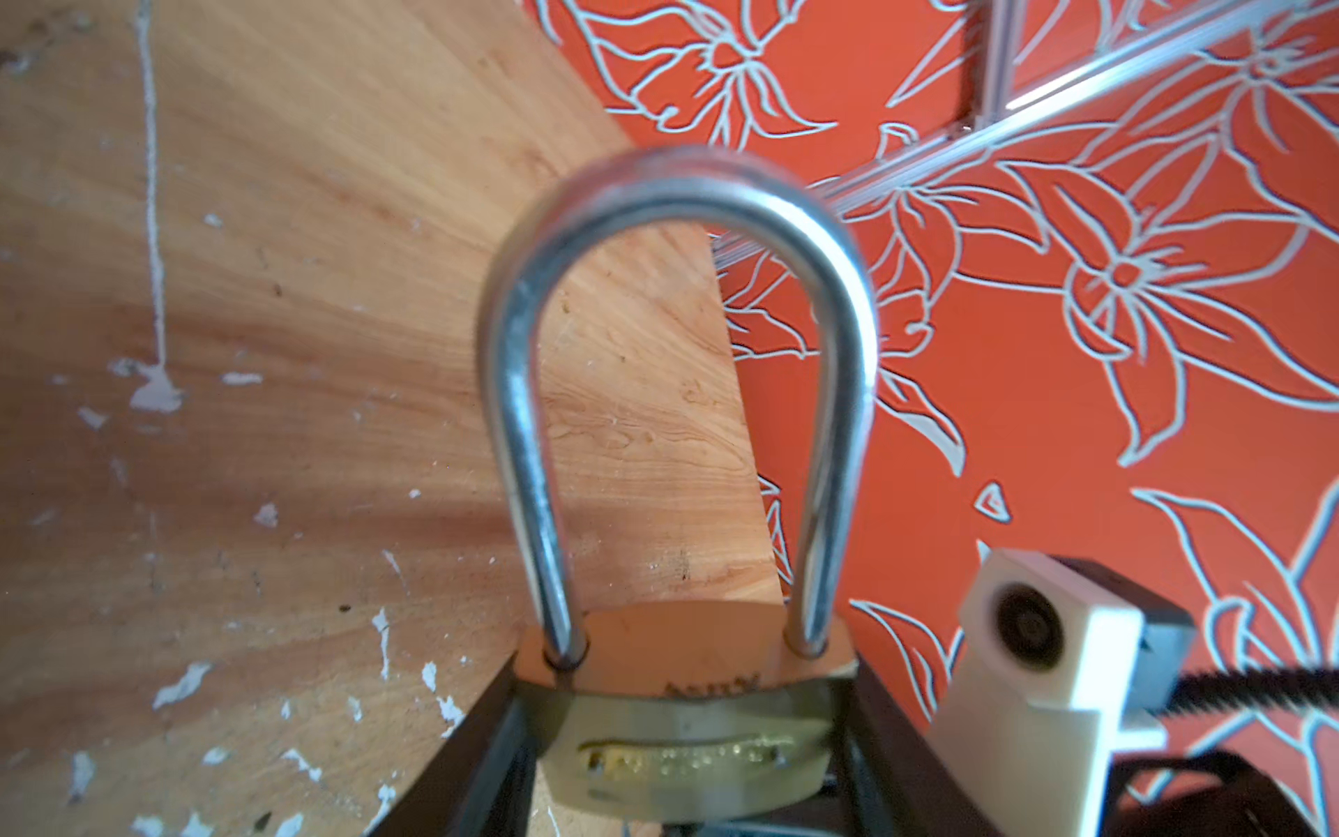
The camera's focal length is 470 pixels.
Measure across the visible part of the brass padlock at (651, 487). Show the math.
Actual size ≈ 4.6 cm
Opposite edges: (508, 500), (860, 469)
Apparent size = √((860 − 508)² + (500 − 469)²) = 353 px
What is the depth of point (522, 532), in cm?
6.3
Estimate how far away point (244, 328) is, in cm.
15.9
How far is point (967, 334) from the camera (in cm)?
59.9
